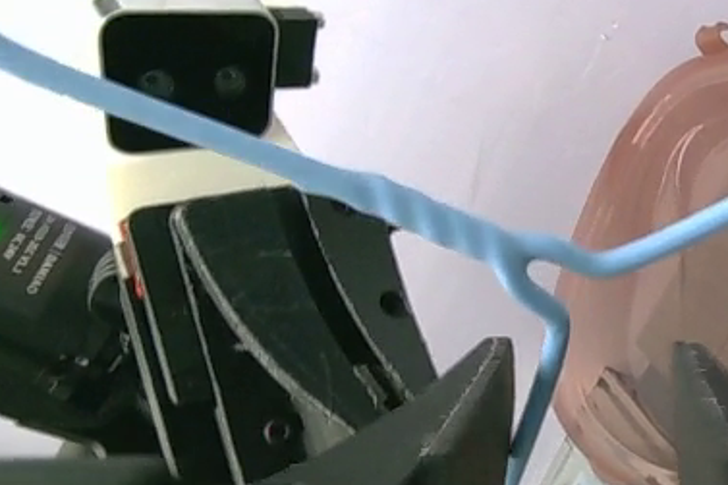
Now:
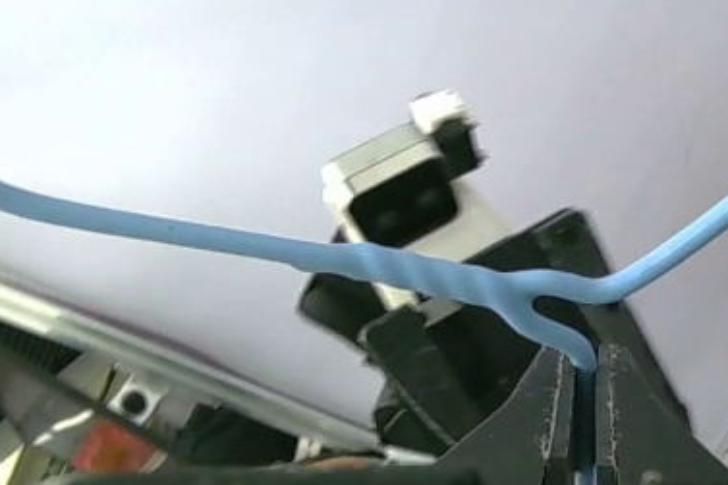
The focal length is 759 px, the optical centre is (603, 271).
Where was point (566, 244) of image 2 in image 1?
moved
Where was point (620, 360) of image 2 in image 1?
on the gripper
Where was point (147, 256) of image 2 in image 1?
out of view
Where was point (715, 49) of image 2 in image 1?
[495, 64]
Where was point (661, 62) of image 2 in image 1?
[437, 81]
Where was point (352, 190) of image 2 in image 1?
moved
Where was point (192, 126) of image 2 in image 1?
out of view
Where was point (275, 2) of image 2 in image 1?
out of view
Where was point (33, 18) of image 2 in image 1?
out of view
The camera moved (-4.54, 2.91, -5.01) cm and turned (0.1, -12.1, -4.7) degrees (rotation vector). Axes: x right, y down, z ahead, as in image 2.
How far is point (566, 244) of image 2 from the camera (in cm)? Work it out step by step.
Same point in image 1: it moved, so can't triangulate
Estimated depth ≈ 29.6 cm
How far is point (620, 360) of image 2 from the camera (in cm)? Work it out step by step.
Same point in image 1: it moves with the camera, so can't triangulate
Estimated depth ≈ 13.2 cm
